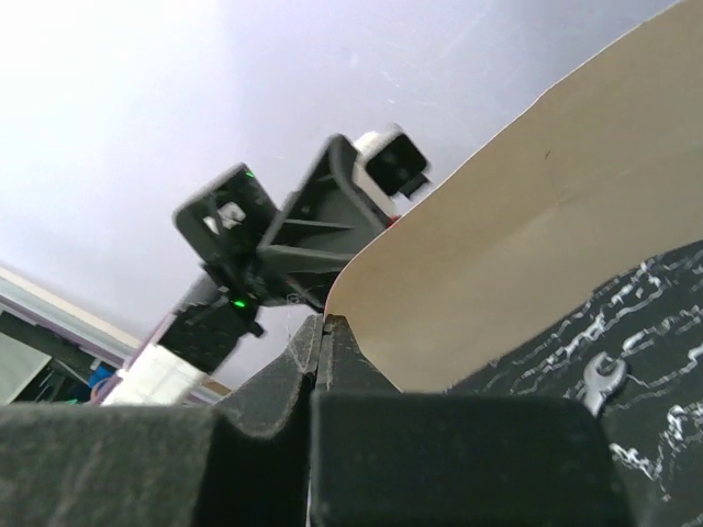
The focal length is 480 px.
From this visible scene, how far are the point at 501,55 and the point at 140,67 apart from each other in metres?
0.447

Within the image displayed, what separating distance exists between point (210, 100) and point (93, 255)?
1.076 feet

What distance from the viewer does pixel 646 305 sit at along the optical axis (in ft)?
1.732

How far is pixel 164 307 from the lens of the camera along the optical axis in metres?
0.790

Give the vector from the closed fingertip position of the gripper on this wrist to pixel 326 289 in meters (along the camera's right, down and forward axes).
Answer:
(-0.006, -0.004, 0.131)

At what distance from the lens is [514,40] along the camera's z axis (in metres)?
0.556

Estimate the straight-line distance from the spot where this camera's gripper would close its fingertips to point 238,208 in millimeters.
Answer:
224

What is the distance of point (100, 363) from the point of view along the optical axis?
950 mm

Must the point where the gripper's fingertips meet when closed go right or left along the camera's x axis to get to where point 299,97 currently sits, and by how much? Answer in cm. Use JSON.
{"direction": "left", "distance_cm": 5.8}

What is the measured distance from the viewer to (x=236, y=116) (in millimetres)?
622

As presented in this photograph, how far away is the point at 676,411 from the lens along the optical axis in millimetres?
435

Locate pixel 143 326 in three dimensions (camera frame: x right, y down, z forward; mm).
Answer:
(-358, 109, 812)

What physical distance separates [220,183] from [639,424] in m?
0.446

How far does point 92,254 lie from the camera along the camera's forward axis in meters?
0.746

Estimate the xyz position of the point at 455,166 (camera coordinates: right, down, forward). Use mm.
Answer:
(138, -129, 636)

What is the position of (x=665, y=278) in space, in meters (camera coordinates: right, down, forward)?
(0.349, 0.017, 0.528)

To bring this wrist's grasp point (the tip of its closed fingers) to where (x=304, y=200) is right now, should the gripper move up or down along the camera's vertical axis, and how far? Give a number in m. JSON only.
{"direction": "up", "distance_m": 0.057}

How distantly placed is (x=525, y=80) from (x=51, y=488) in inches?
25.10

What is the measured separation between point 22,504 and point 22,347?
347.4 cm

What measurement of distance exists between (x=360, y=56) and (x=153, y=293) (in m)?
0.493

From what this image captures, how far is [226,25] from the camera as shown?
0.569 metres

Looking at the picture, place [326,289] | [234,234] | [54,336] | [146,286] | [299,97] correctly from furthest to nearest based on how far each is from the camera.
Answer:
[54,336] > [146,286] > [299,97] > [234,234] > [326,289]

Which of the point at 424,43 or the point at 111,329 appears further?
the point at 111,329

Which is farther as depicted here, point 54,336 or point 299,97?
point 54,336

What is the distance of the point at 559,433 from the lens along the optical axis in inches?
1.27

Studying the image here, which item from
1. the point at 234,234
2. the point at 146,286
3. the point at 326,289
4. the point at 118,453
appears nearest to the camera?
the point at 118,453

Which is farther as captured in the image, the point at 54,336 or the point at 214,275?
the point at 54,336
